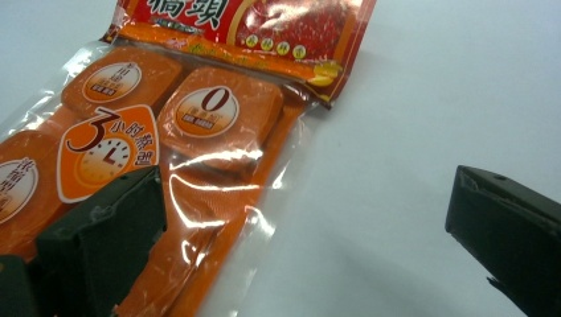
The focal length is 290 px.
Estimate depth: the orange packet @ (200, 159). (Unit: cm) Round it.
Somewhere near 15 centimeters.
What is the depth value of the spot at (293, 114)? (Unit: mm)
That's 182 millimeters.
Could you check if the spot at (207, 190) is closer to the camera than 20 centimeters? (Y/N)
Y
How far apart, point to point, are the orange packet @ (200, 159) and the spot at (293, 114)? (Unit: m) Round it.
Straight line: 0.06 meters.
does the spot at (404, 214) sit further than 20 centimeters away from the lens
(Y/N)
N
